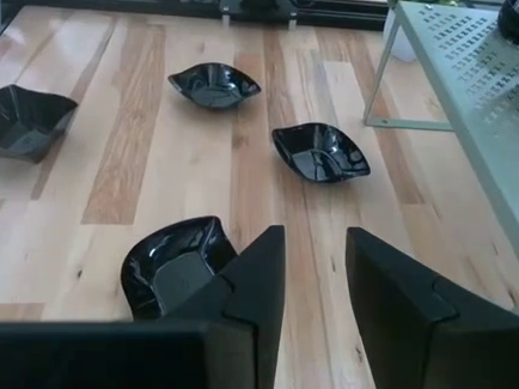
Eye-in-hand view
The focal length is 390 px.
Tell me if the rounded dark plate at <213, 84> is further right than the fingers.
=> No
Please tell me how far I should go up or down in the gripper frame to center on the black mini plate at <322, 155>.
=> Down: 6.9 cm
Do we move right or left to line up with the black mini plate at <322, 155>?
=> Right
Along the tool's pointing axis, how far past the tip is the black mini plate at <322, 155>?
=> Around 30.2 cm
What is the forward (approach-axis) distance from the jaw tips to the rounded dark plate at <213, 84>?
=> Around 38.5 cm
